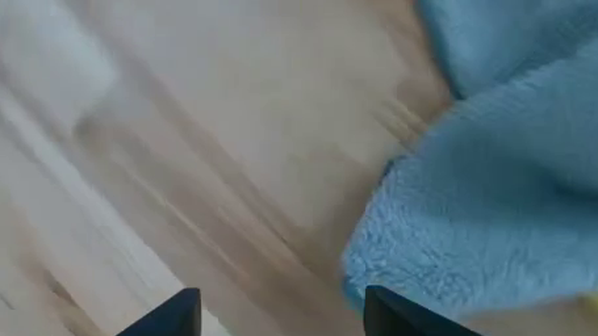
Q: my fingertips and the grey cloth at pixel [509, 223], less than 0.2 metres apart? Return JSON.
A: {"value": true}
